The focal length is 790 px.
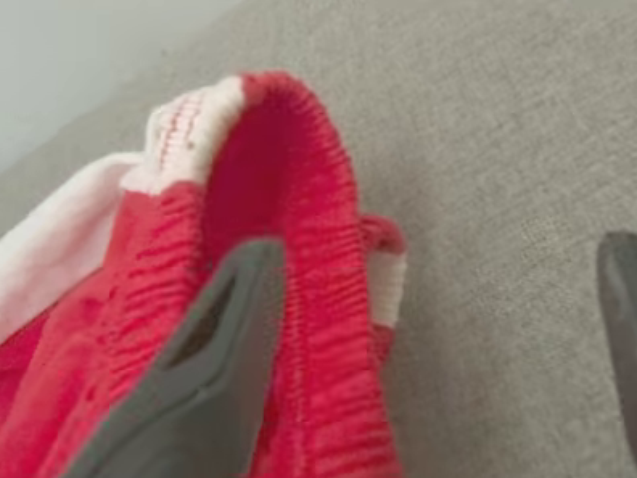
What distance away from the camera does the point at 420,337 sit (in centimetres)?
17.1

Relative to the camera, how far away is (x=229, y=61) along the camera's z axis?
298 millimetres

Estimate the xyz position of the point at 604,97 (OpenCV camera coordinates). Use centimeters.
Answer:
(6.8, -3.4, 18.0)

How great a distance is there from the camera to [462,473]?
15.0 centimetres

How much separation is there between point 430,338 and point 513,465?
1.33 inches

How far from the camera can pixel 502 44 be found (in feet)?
0.685

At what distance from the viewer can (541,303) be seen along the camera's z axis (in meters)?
0.159

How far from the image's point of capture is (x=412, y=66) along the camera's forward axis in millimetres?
224

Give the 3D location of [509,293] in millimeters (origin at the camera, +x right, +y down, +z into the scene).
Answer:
(40, 12, 165)

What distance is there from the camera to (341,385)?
0.137 metres

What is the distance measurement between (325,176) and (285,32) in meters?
0.143

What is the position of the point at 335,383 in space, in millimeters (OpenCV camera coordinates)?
(3, 24, 137)

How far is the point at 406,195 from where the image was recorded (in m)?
0.195

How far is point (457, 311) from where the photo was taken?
16.9cm
